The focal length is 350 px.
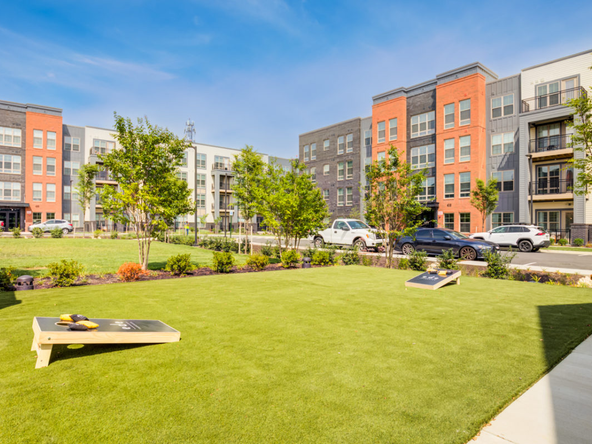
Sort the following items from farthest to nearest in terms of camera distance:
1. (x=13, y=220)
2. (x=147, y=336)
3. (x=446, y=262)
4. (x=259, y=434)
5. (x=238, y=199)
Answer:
(x=13, y=220)
(x=238, y=199)
(x=446, y=262)
(x=147, y=336)
(x=259, y=434)

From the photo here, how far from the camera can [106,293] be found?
8409 mm

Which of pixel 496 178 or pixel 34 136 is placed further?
pixel 34 136

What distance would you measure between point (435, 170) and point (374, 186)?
2334 centimetres

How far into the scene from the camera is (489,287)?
10.3 meters

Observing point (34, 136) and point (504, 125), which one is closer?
point (504, 125)

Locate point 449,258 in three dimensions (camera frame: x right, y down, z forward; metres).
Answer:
(5.54, 1.34, 13.19)

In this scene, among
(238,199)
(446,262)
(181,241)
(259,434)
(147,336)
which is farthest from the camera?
(181,241)

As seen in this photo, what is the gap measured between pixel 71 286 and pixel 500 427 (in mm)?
10122

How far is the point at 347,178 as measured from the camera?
45499 mm

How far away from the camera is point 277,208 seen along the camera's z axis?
15664 mm

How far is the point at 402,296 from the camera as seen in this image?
28.6 ft

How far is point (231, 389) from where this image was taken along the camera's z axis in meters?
3.54

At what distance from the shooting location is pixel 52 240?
25767 millimetres

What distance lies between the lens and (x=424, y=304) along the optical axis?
7786 millimetres

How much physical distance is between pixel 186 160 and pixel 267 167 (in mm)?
41355

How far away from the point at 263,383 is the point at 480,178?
109ft

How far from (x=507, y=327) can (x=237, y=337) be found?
4477 mm

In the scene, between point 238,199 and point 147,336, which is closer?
point 147,336

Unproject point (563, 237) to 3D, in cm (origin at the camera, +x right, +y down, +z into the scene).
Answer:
(2132, 122, 2951)

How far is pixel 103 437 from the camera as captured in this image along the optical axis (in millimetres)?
2646

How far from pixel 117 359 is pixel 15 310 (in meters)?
3.92

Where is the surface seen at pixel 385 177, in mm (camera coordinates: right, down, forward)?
(3634, -1816, 14695)
